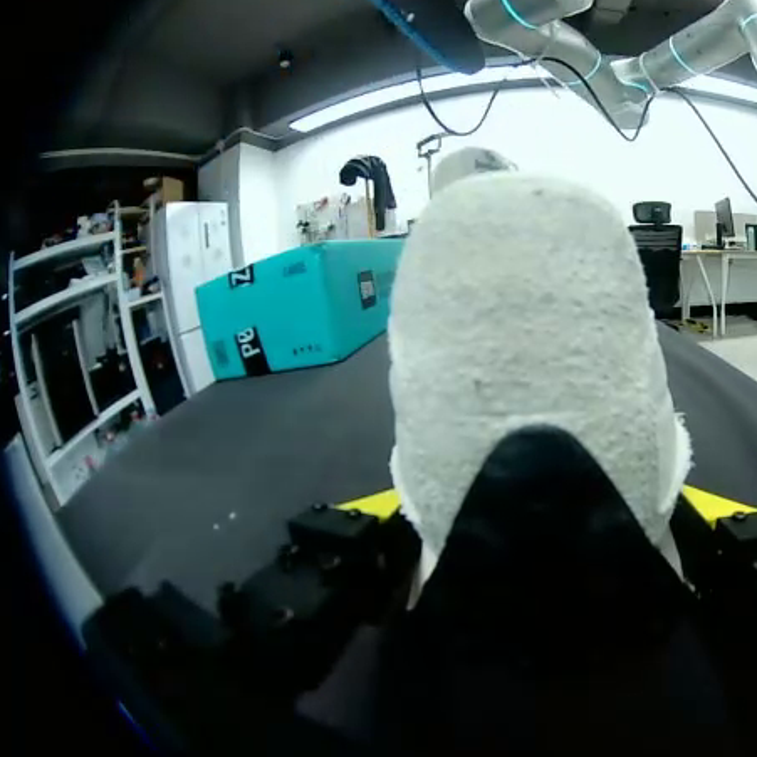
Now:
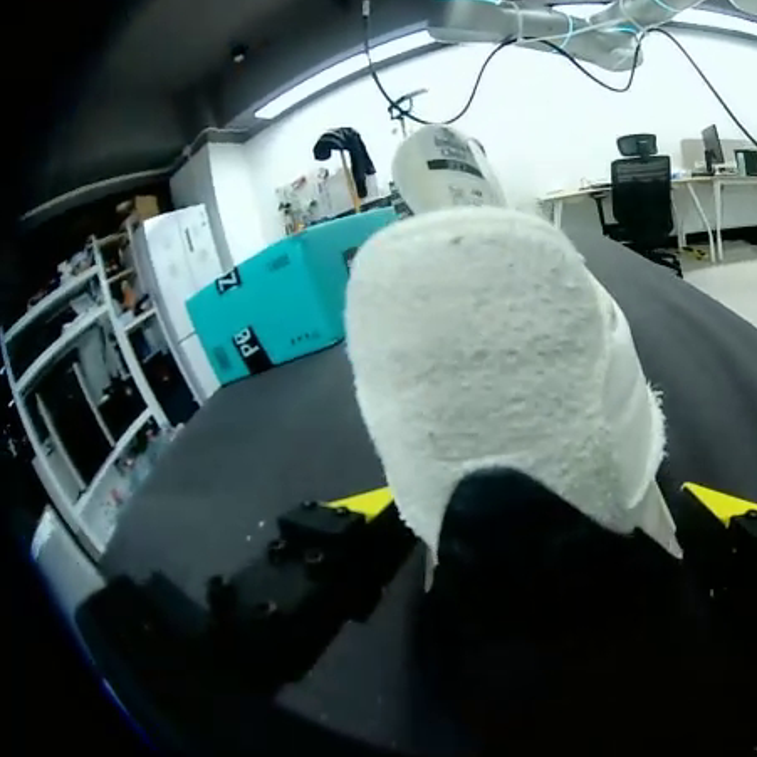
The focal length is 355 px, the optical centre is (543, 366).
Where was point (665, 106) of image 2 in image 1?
[681, 176]
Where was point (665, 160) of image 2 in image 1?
[677, 230]
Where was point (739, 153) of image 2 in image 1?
[750, 227]
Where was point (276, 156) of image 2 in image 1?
[302, 172]
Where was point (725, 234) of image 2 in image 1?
[729, 308]
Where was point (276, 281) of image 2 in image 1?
[288, 286]
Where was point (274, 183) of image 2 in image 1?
[297, 199]
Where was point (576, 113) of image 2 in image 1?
[596, 175]
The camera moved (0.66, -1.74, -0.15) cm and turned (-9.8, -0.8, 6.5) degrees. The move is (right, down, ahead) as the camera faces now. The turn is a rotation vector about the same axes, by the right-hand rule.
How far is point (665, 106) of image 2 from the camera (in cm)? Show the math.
In image 1: (681, 176)
Lens distortion: too large to triangulate
Depth ≈ 249.8 cm
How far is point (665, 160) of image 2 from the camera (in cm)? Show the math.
In image 1: (677, 230)
Lens distortion: too large to triangulate
Depth ≈ 197.0 cm
